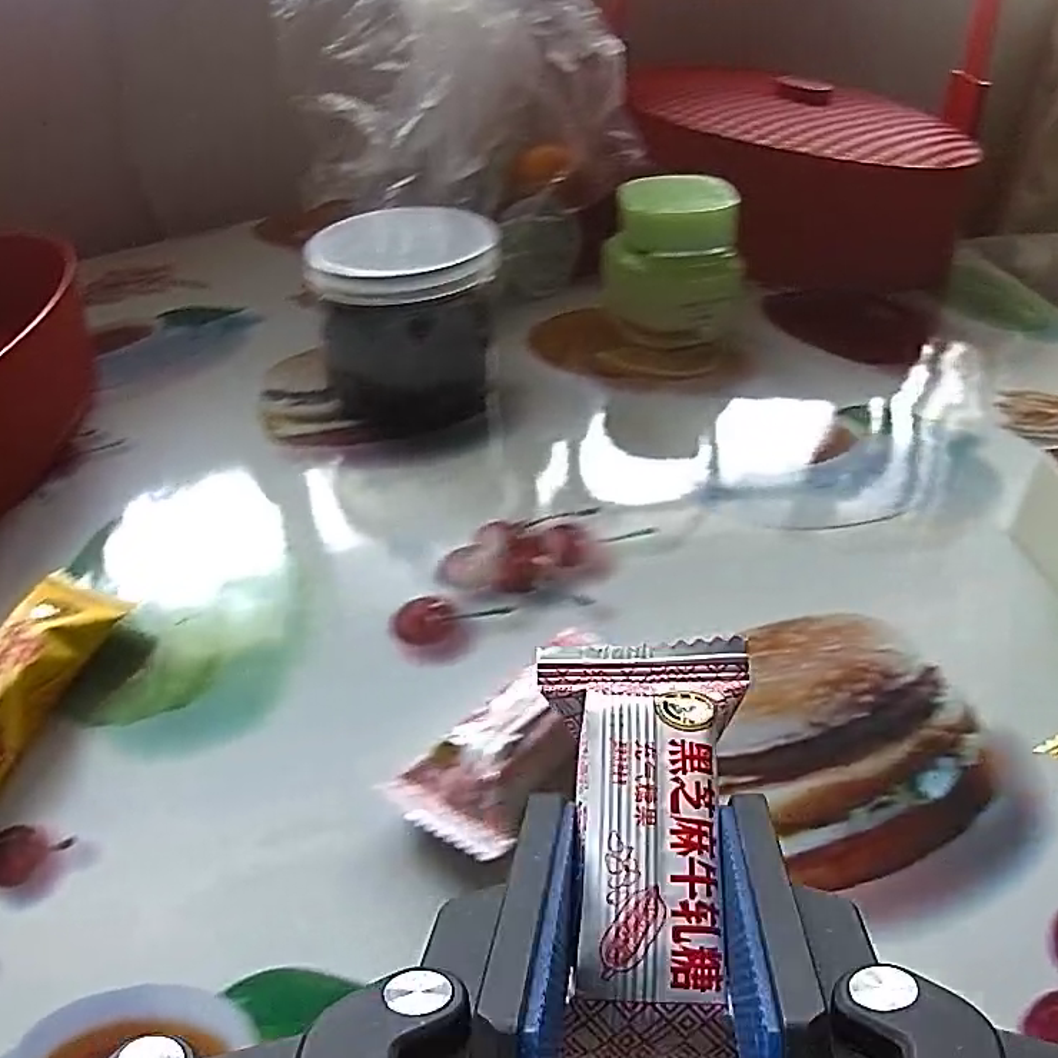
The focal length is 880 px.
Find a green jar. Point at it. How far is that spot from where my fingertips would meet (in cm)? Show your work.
Where the fingertips would meet: at (634, 829), depth: about 13.1 cm
Green jar: at (671, 262), depth: about 34.2 cm
Ahead = object depth - fingertip depth = 34.2 - 13.1 = 21.1 cm
Right of the fingertips: about 1.5 cm
Down from the fingertips: about -17.3 cm
Total distance = sqrt(ahead^2 + right^2 + down^2) = sqrt(21.1^2 + 1.5^2 + (-17.3)^2) = 27.3 cm
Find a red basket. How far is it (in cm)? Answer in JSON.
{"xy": [854, 185], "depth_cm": 38.6}
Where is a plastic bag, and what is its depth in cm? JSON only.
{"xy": [441, 43], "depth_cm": 31.4}
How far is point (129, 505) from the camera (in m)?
0.270
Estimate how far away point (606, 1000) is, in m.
0.103
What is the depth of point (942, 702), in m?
0.239
